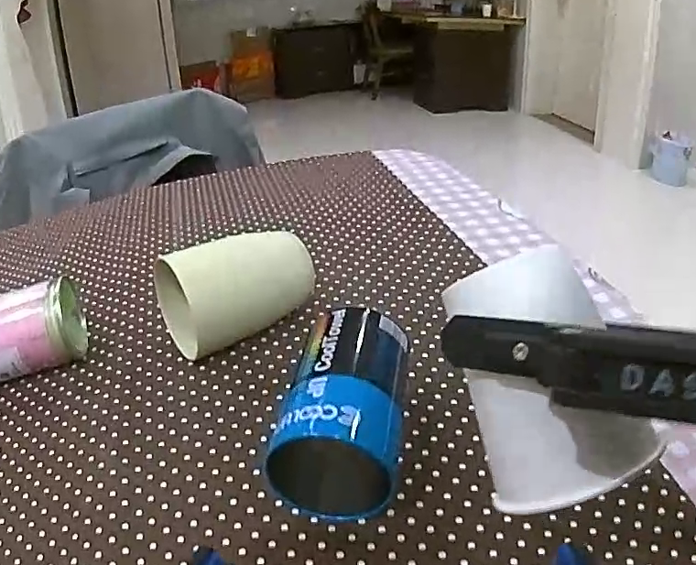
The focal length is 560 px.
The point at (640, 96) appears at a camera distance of two hundred seventy-eight centimetres.
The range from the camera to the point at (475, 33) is three hundred sixty-seven centimetres.
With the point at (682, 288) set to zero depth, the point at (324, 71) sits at two hundred seventy-one centimetres.
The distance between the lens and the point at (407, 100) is four hundred twenty-five centimetres.
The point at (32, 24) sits two hundred forty-one centimetres from the camera.
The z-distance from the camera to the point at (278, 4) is four hundred fifty-three centimetres.
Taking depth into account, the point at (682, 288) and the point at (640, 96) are one hundred fifty centimetres apart.
